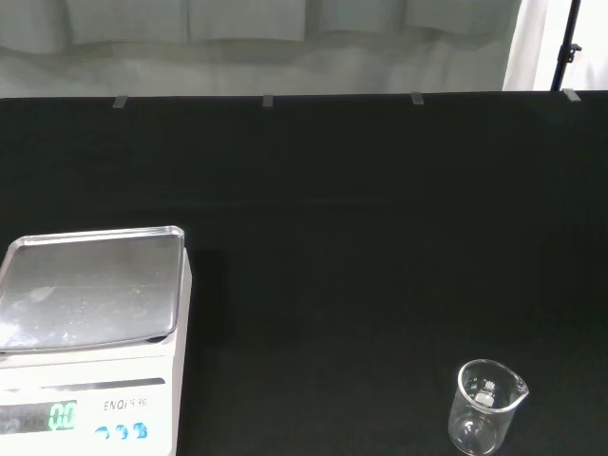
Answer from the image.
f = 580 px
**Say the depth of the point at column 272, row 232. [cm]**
75.4 cm

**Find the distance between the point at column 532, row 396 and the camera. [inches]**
22.5 in

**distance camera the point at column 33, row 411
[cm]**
50.8 cm

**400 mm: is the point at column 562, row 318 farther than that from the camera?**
Yes

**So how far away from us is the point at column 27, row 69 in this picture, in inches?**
41.1 in

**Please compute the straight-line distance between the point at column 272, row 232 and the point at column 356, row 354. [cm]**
21.7 cm

